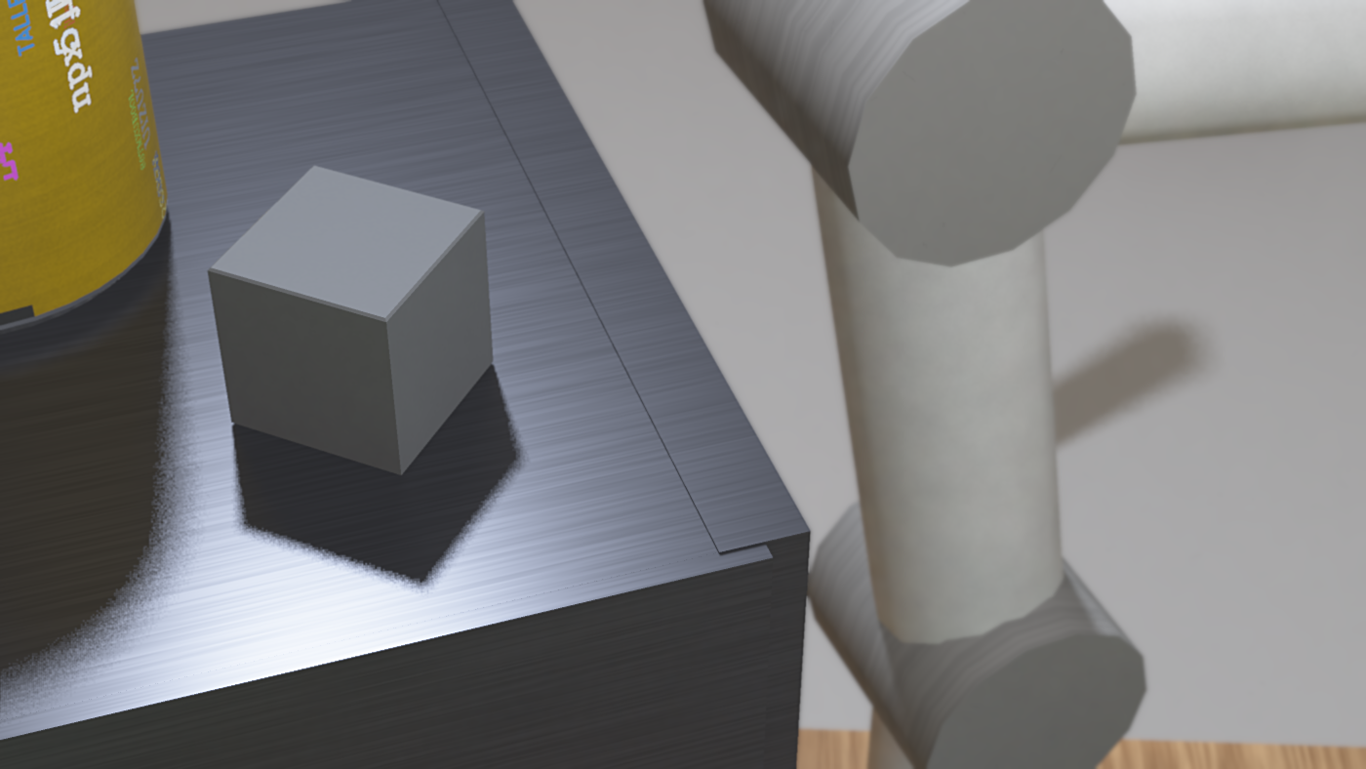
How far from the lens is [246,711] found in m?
0.350

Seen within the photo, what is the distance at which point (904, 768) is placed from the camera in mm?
806

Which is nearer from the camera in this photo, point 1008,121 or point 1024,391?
point 1008,121

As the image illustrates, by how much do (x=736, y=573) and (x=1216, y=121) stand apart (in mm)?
319

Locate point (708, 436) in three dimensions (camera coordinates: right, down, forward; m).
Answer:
(0.005, 0.009, 0.391)

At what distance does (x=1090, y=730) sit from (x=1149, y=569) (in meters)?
1.240

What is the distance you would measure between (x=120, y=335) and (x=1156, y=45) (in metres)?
0.315

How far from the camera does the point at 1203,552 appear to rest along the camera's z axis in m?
2.004

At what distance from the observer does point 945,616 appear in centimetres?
74.1

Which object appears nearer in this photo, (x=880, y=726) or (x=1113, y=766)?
(x=880, y=726)

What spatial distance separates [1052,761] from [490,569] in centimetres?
45.6

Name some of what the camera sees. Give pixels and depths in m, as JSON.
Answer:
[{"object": "cube", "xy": [354, 317], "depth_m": 0.364}]

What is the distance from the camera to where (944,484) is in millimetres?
697

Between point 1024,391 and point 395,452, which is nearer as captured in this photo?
point 395,452

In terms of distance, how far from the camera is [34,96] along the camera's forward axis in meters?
0.385

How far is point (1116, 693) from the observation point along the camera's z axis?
771 millimetres

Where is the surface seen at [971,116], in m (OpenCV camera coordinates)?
(0.075, -0.070, 0.583)

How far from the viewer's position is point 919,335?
2.146 ft
